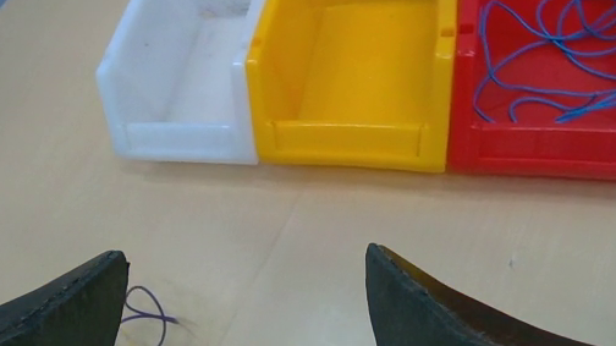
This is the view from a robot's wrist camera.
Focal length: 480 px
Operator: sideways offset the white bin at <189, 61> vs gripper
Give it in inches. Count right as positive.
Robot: -2.3
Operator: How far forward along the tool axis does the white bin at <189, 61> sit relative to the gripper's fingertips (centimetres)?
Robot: 28.9
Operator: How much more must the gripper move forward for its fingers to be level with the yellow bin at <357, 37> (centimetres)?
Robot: 26.0
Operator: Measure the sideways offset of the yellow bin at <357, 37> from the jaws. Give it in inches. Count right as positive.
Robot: +3.2
